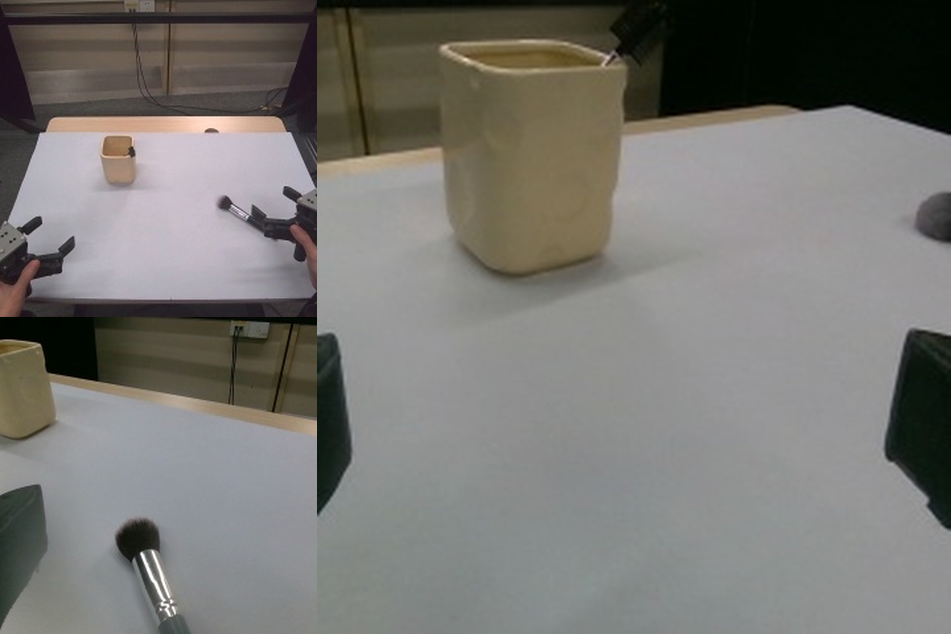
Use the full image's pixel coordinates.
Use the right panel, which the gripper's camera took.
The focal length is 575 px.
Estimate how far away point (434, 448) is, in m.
0.22
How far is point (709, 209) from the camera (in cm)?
41.5
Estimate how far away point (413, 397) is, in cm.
23.8
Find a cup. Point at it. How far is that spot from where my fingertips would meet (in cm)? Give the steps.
Where the fingertips would meet: pixel (609, 355), depth ≈ 11.4 cm
Cup: pixel (532, 151), depth ≈ 27.6 cm
Ahead = object depth - fingertip depth = 27.6 - 11.4 = 16.2 cm
Right of the fingertips ≈ -2.3 cm
Down from the fingertips ≈ -8.7 cm
Total distance = √(ahead² + right² + down²) = √(16.2² + (-2.3)² + (-8.7)²) = 18.5 cm
